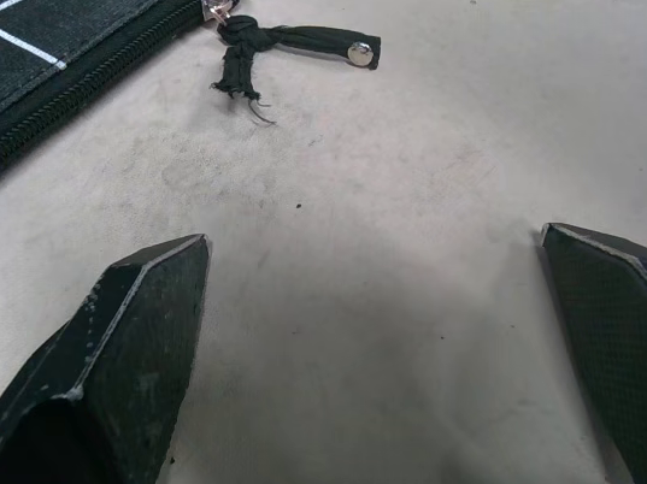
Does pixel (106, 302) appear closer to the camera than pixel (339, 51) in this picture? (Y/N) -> Y
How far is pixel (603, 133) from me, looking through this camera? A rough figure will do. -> about 123 mm
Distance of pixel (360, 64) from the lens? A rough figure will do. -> about 139 mm
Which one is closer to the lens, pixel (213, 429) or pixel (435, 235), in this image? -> pixel (213, 429)
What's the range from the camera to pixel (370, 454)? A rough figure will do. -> about 84 mm
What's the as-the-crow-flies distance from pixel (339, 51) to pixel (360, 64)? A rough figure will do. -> about 8 mm
